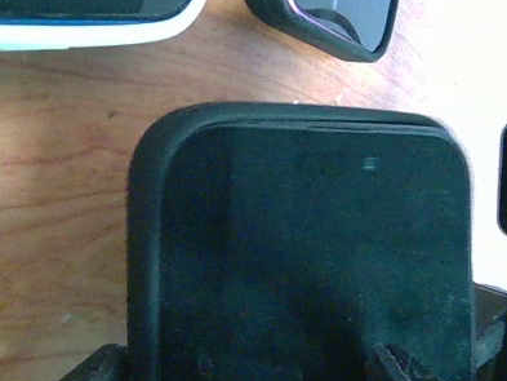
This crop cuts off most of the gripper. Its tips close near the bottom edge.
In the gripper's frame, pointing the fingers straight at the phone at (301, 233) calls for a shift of 9mm right and 25mm up.
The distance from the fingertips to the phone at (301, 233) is 28mm.
